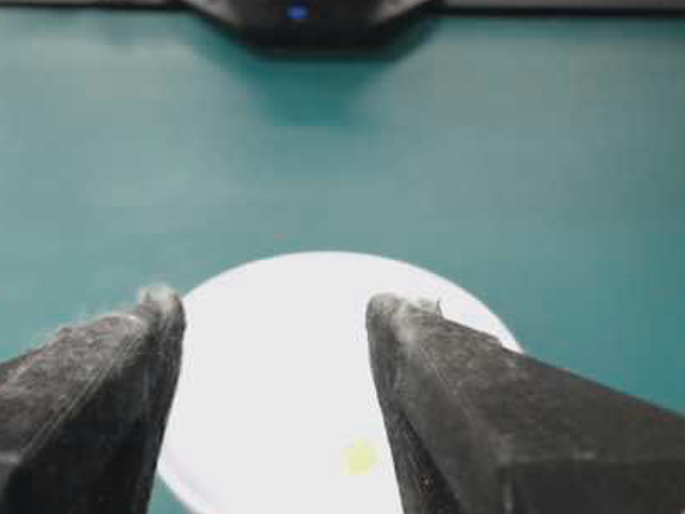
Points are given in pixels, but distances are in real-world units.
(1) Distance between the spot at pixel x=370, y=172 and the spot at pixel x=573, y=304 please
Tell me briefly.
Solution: Approximately 14.7 cm.
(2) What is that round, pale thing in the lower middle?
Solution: A plate or similar round dish
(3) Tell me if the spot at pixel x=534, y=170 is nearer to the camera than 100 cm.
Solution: Yes
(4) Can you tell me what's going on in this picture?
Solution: Two dark, worn gripper fingers reach over a round white plate-like object with a small yellow spot, on a teal surface with a black device with a blue light at the far edge.
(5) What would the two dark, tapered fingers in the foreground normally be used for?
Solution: They are used to grasp and pick up objects.
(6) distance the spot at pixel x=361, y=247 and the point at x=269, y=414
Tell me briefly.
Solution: 14.2 cm or so.
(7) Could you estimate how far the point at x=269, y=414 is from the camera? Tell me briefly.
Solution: That's 46.0 cm.
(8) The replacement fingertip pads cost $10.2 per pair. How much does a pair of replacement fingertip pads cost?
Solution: A pair costs $10.2.
